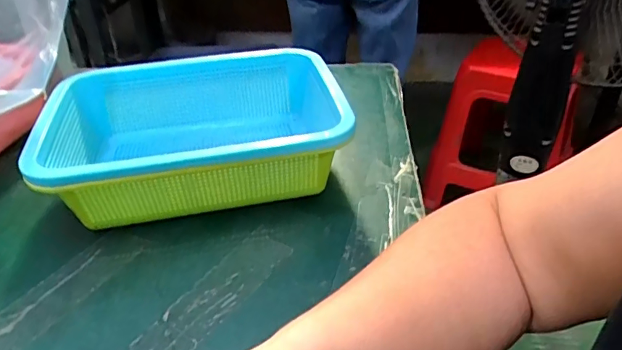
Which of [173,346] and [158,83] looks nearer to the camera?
[173,346]

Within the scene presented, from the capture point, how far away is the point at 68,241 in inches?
16.61

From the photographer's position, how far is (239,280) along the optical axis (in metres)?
0.380

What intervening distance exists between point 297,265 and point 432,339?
0.502ft

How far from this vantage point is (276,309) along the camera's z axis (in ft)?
1.202

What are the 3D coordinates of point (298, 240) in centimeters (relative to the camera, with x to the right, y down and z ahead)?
(-1.1, 5.6, 41.6)

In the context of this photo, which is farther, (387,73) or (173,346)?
(387,73)

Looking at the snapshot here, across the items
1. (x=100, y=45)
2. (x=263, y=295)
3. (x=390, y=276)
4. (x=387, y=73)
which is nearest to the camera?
(x=390, y=276)

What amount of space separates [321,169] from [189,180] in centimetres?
11.1

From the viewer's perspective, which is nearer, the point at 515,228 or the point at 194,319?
the point at 515,228

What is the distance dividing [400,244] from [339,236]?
0.348 feet

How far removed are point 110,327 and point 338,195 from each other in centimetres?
22.2

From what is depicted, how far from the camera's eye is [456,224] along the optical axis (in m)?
0.320

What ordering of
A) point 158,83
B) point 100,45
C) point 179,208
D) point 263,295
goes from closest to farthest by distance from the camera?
1. point 263,295
2. point 179,208
3. point 158,83
4. point 100,45

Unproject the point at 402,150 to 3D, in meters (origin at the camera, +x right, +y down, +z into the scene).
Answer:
(0.096, -0.026, 0.518)

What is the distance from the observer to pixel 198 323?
13.75 inches

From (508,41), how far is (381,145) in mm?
291

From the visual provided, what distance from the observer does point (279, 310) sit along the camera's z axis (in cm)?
36.6

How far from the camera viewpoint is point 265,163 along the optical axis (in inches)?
15.67

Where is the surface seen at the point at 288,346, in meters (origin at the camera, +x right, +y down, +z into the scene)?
(-0.011, 0.080, 0.229)

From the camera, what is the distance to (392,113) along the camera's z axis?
0.576m

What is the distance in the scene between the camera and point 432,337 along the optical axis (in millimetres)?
259

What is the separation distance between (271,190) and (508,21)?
0.533 m
